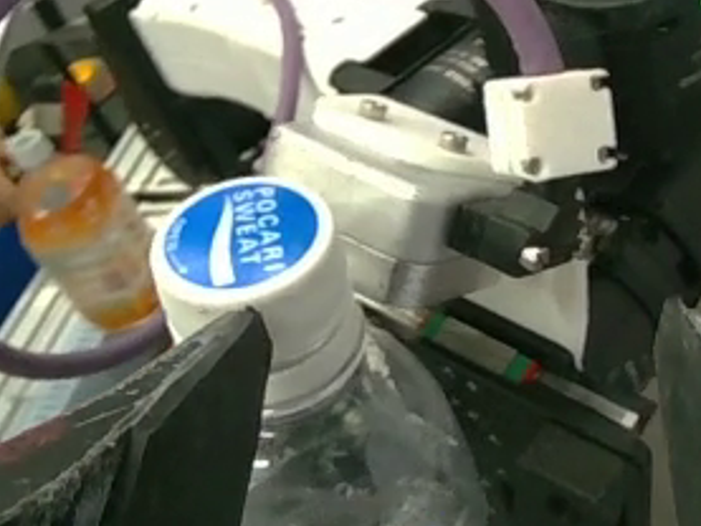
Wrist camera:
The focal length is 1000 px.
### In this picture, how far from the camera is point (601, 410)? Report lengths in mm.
214

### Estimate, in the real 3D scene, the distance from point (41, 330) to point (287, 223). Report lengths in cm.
90.1

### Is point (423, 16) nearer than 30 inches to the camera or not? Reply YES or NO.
YES

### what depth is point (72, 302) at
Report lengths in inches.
37.5

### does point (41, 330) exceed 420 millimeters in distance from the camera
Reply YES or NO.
YES

